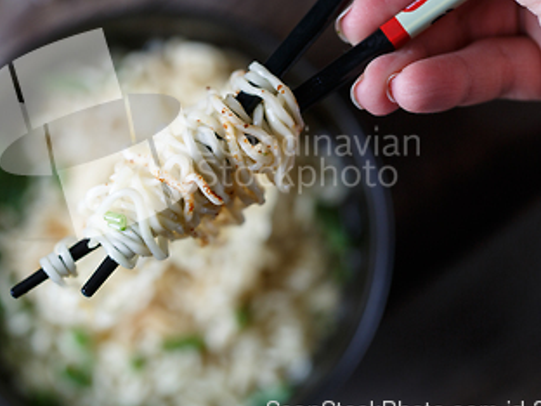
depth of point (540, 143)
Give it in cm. 30.5
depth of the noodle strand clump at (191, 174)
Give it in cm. 20.6
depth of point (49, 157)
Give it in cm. 26.8
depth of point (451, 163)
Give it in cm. 30.4
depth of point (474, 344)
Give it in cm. 30.3
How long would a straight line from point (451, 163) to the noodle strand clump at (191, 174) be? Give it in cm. 13.8
